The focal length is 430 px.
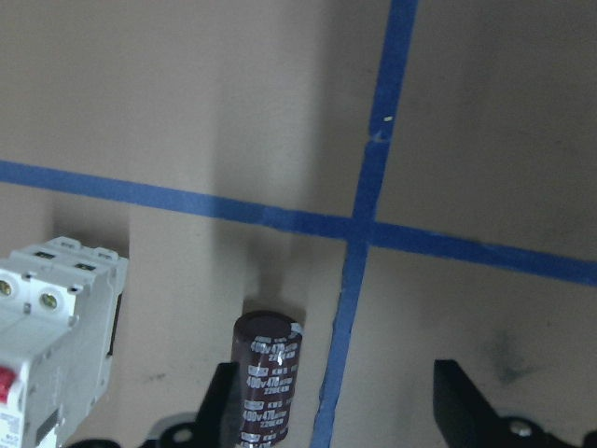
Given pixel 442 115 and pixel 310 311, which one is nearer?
pixel 442 115

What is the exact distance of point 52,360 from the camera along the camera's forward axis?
0.153m

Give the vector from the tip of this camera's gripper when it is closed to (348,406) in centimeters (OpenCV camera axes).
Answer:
(1.0, 3.0, 4.8)

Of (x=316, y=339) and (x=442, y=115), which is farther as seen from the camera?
(x=316, y=339)

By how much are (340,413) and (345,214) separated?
100 millimetres

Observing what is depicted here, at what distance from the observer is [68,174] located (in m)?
0.191

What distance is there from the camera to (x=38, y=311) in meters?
0.158

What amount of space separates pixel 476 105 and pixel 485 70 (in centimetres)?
1.4

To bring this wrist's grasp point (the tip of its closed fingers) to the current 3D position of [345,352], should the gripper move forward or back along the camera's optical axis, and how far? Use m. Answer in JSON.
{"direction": "forward", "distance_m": 0.042}

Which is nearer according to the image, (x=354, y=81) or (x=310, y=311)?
(x=354, y=81)

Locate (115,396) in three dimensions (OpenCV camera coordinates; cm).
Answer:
(-9.5, 8.8, 21.8)

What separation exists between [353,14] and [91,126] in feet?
0.388

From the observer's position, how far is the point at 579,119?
169 millimetres

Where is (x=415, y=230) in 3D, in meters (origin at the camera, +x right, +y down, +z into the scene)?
(0.048, 0.003, 0.185)

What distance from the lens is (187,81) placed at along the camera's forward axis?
7.00 inches

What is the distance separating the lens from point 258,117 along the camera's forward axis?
0.587ft

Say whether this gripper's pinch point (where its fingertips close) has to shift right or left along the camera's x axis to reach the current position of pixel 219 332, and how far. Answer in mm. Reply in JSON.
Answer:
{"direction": "left", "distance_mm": 51}

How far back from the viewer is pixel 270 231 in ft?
0.625

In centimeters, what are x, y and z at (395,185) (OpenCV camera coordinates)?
(3.9, -1.6, 18.1)

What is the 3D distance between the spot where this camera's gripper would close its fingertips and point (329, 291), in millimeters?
44

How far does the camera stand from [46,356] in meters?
0.148

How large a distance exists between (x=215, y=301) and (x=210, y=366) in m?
0.035

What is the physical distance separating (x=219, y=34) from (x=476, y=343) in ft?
0.568

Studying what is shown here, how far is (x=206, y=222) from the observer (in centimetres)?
19.2
